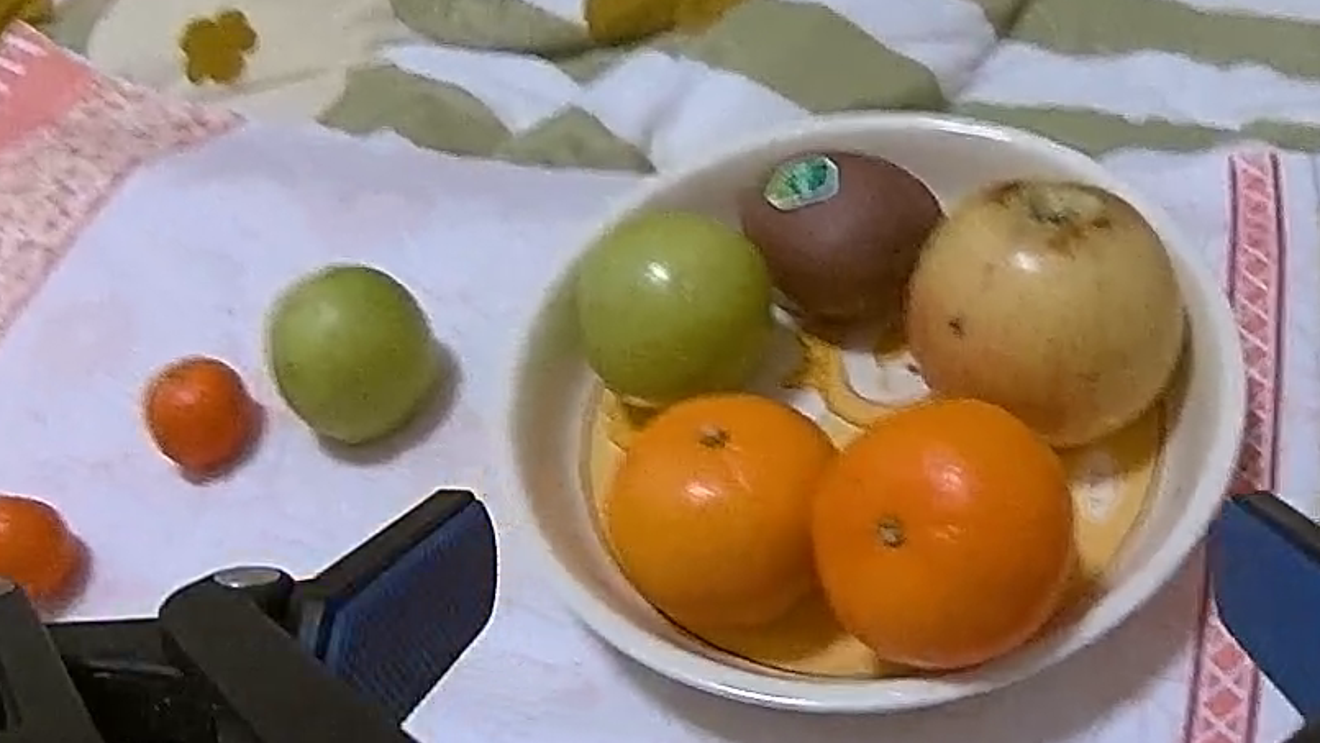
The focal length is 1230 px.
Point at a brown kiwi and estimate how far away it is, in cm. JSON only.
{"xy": [842, 225], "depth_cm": 34.8}
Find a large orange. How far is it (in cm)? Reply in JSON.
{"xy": [942, 528], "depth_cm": 24.4}
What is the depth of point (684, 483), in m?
0.280
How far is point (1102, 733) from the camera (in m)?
0.271
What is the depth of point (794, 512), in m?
0.274
